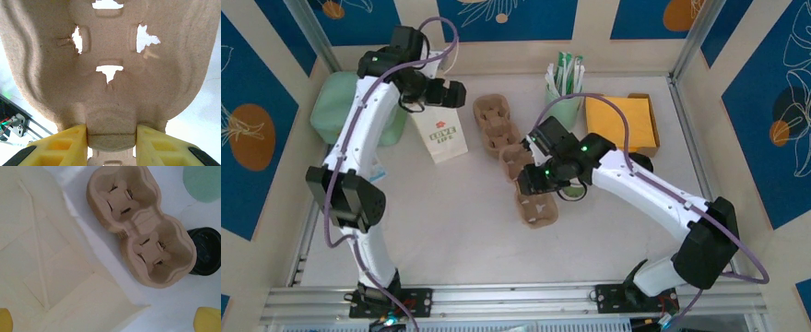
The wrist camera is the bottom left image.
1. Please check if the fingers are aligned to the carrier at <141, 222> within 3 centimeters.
no
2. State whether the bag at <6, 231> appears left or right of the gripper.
left
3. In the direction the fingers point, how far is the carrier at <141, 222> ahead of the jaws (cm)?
20.1 centimeters
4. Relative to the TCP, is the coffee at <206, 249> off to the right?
yes
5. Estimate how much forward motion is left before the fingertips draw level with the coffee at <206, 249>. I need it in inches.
9.9 inches
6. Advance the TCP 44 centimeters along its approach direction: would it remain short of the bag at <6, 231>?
no
